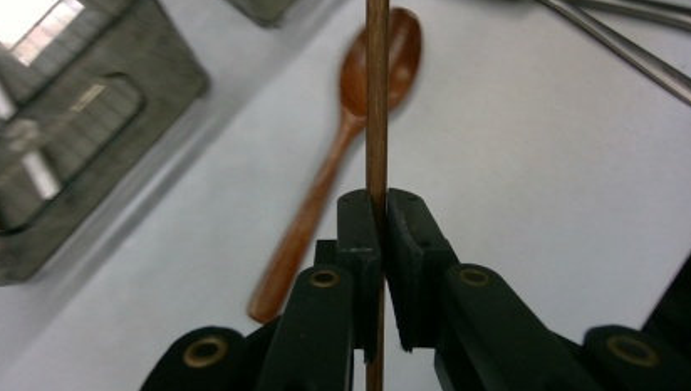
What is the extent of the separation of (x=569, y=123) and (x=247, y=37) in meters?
0.195

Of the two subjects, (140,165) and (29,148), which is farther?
(140,165)

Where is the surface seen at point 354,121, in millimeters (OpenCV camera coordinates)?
(5, -40, 197)

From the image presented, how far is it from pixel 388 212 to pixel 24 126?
0.135 meters

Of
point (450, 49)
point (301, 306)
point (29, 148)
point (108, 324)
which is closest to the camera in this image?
point (301, 306)

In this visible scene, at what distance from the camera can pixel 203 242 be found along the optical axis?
19.5 centimetres

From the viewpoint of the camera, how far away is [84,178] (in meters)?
0.174

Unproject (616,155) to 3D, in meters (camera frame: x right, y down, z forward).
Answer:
(0.154, -0.023, 0.204)

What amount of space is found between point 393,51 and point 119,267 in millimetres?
186

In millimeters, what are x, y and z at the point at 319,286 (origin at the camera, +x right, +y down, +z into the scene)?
(-5, 17, 68)

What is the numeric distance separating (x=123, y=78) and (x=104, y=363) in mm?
141

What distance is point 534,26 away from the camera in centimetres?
21.8

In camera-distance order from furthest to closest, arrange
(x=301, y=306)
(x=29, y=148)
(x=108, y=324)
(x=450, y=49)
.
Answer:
(x=450, y=49) → (x=108, y=324) → (x=29, y=148) → (x=301, y=306)

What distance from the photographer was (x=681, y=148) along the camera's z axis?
0.672ft

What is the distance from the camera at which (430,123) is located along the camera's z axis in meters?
0.207

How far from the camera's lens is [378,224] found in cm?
9.5

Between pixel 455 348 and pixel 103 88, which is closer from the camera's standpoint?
pixel 455 348

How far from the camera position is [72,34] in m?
0.213

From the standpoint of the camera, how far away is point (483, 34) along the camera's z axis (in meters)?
0.217

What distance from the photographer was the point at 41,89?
128mm

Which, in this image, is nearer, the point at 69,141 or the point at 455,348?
the point at 455,348

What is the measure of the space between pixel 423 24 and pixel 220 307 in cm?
19.9

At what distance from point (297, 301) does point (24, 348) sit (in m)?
0.205
